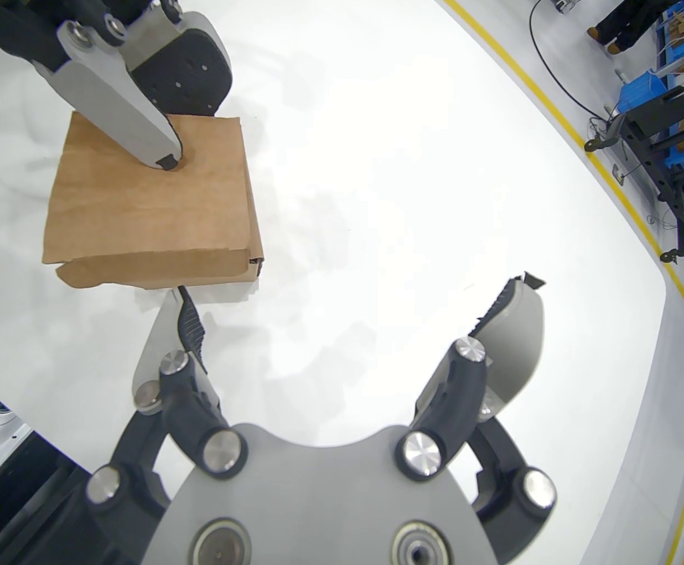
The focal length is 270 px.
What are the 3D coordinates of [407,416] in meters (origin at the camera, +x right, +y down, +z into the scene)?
(0.057, 0.121, 0.244)

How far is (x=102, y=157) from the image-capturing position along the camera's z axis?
0.111 m

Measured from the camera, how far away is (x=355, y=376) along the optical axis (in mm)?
232

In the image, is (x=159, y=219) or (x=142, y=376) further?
(x=159, y=219)

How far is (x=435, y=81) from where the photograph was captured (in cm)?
29.6

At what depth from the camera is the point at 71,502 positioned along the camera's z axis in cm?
36.4

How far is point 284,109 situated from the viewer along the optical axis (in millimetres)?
233

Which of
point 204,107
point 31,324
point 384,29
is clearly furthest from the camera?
point 384,29

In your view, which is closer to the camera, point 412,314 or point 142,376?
point 142,376

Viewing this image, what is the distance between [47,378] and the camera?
0.161m

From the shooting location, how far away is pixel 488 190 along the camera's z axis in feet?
1.000

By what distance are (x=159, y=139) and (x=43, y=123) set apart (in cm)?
17.5

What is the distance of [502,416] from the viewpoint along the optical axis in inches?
11.03

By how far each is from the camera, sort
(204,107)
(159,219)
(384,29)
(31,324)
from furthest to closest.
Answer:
1. (384,29)
2. (31,324)
3. (204,107)
4. (159,219)

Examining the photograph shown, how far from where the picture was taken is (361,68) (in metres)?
0.264

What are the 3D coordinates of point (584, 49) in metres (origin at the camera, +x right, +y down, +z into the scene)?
(1.853, -1.760, 1.781)

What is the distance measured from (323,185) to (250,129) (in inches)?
3.13

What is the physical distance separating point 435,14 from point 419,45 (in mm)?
68

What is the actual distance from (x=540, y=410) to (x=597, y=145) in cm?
200.0

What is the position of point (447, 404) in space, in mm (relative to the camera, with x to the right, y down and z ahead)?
(27, 32, 71)

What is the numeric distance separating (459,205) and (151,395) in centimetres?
30.3

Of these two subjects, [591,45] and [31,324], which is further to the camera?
[591,45]

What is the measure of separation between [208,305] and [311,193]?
0.416ft
